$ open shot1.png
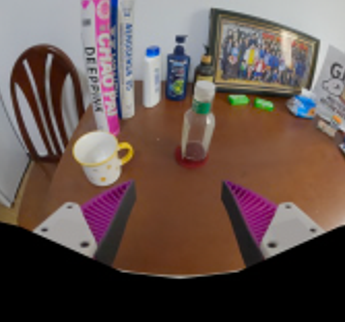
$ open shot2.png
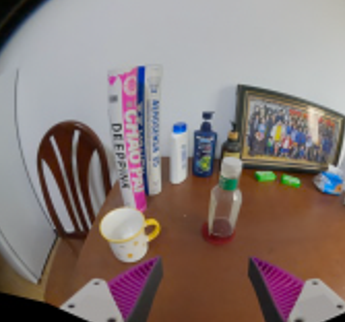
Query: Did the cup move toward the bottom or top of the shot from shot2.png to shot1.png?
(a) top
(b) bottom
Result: a
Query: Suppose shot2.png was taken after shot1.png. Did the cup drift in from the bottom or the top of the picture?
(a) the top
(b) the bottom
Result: a
